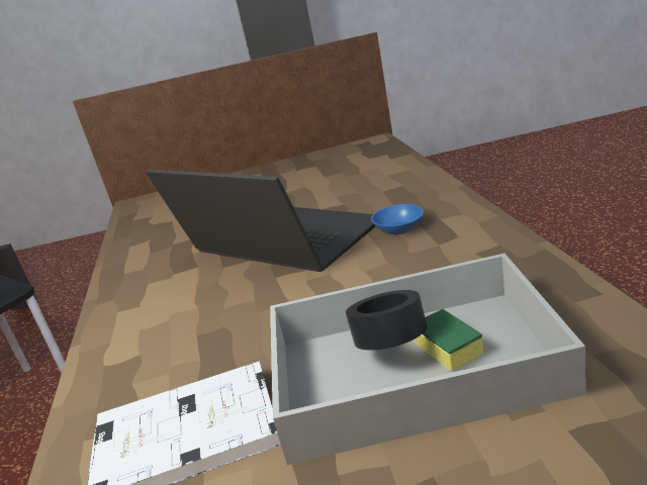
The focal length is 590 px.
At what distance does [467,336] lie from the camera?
81.8 cm

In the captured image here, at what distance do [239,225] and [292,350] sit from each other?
1.146ft

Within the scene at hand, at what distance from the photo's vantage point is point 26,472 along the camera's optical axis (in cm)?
190.6

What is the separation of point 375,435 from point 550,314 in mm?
277

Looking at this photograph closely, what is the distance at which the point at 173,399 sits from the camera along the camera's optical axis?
2.807 feet

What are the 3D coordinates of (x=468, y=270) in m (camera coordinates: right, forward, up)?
(0.229, 0.930, -0.044)

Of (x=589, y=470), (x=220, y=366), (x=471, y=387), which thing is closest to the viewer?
(x=589, y=470)

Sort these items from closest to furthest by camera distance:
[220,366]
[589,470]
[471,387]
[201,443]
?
[589,470] < [471,387] < [201,443] < [220,366]

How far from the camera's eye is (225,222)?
121.4 cm

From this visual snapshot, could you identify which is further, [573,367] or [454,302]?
[454,302]

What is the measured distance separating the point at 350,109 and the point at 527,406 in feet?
4.361

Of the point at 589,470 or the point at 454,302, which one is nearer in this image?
the point at 589,470

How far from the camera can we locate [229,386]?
856mm

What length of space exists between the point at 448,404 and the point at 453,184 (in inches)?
31.94

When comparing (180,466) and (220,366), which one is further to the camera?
(220,366)

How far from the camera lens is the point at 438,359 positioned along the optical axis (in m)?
0.836

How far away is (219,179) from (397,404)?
584 millimetres

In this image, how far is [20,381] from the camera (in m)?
2.397

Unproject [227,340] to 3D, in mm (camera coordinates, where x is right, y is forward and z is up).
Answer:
(-161, 1009, -165)

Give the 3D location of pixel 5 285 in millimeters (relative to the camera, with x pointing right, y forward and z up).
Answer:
(-1107, 2106, -150)

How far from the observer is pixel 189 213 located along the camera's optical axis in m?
1.266

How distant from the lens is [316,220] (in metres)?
1.365

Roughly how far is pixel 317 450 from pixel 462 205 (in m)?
0.747
